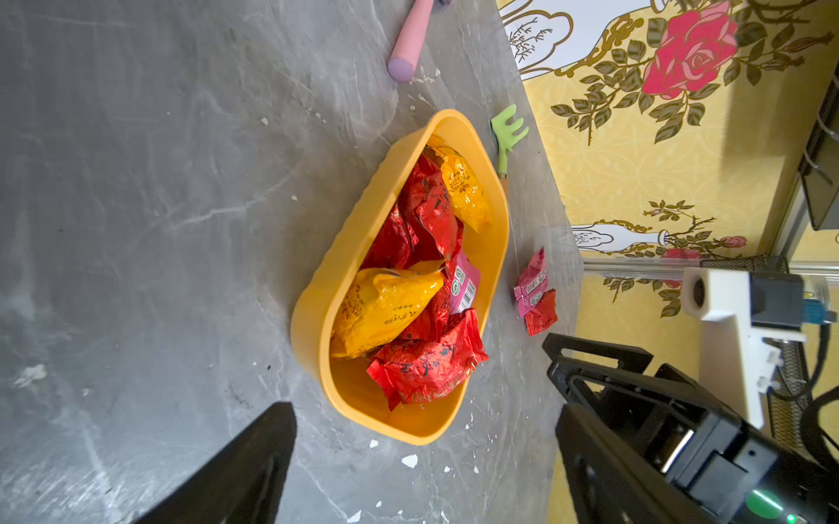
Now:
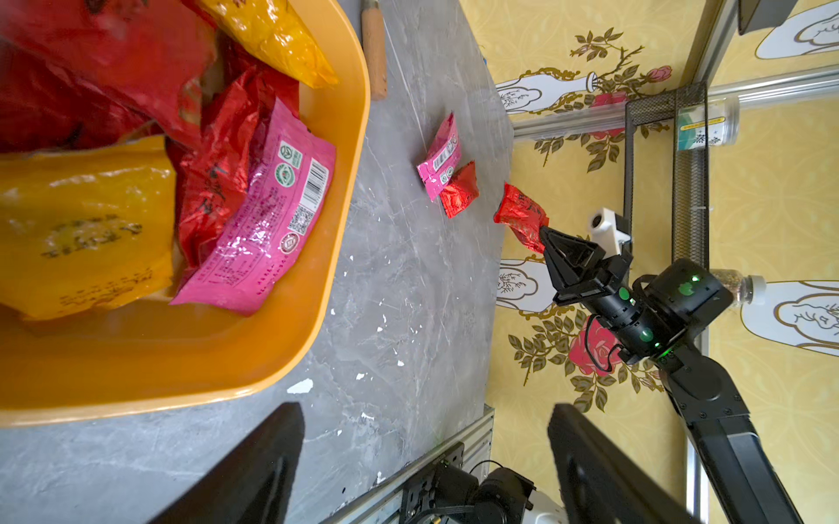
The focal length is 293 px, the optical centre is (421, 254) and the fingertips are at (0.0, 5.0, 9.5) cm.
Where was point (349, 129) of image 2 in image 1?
[492, 261]
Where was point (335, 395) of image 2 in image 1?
[428, 481]
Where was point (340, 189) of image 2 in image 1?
[481, 303]
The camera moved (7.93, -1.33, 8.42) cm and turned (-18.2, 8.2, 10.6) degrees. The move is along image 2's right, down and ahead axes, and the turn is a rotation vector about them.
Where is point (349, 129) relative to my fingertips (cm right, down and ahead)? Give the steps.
Match in image 1: (492, 261)
Lens distortion: small
With the camera's turn undone = (492, 261) rotated by (18.2, -8.2, -10.6) degrees = (442, 157)
Shift in x = 442 − 349 = 93 px
Pixels from centre = 442 − 421 = 21 px
Depth = (focal length × move right − pixels from centre × move ahead) / shift = (293 × 7.93 − 21 × 8.42) / 93 = (2323.49 − 176.82) / 93 = 2146.67 / 93 = 23.1 cm
Right of the camera ≈ -5.6 cm
Down from the camera ≈ -9.2 cm
Offset = (right, down, depth) − fingertips = (-5.6, -9.2, 23.1) − (0.0, 5.0, 9.5) = (-5.6, -14.2, 13.6) cm
Is that point where the fingertips would close? no
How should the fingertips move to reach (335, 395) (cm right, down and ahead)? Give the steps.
Match in image 1: (428, 481)
Lens distortion: small
With the camera's turn undone = (428, 481) rotated by (18.2, -8.2, -10.6) degrees = (415, 358)
Shift in x = 415 − 335 = 80 px
Pixels from centre = 415 − 421 = -6 px
Depth = (focal length × move right − pixels from centre × move ahead) / shift = (293 × 7.93 − (-6) × 8.42) / 80 = (2323.49 − (-50.52)) / 80 = 2374.01 / 80 = 29.7 cm
Right of the camera ≈ -8.6 cm
Down from the camera ≈ 13.4 cm
Offset = (right, down, depth) − fingertips = (-8.6, 13.4, 29.7) − (0.0, 5.0, 9.5) = (-8.6, 8.4, 20.2) cm
Is that point where the fingertips would close? no
